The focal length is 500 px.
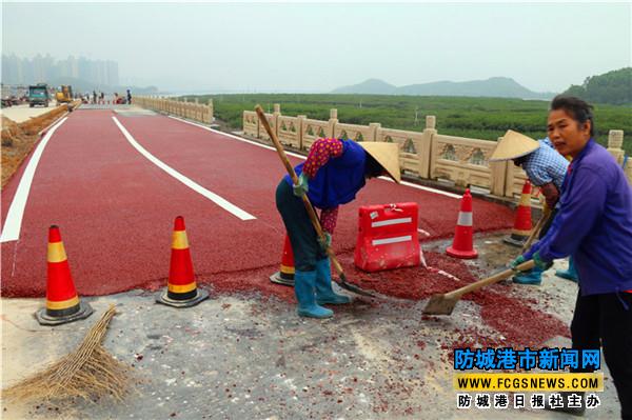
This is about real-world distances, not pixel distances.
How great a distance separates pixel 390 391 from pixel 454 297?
1.00 metres

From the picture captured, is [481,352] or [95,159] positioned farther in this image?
[95,159]

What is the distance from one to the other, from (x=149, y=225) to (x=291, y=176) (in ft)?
11.4

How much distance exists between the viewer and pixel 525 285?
4859 millimetres

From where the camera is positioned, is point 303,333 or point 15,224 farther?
point 15,224

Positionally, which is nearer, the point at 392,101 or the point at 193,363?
the point at 193,363

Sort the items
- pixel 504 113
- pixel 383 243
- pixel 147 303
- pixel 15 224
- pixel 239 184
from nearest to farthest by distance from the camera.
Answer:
pixel 147 303, pixel 383 243, pixel 15 224, pixel 239 184, pixel 504 113

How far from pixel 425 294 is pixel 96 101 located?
213 ft

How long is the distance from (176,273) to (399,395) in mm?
2120

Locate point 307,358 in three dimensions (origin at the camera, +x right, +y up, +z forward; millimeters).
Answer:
(-61, -1014, 3410)

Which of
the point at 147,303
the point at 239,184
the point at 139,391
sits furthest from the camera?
the point at 239,184

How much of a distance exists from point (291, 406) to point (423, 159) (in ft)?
23.9

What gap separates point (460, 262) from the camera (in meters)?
5.48

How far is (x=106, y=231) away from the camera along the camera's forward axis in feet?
20.4

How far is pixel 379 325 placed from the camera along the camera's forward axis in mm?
3936

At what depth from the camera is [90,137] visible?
17984 mm

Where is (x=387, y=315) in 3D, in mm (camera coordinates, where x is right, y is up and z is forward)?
(588, -870, 4129)

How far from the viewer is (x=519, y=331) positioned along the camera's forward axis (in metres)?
3.90

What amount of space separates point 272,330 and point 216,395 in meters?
0.88

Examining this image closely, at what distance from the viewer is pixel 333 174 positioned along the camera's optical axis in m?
3.81

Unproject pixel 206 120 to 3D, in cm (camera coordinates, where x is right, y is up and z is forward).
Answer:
(-541, 444, 2478)

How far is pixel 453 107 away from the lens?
55406 millimetres

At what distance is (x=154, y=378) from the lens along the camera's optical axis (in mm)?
3160
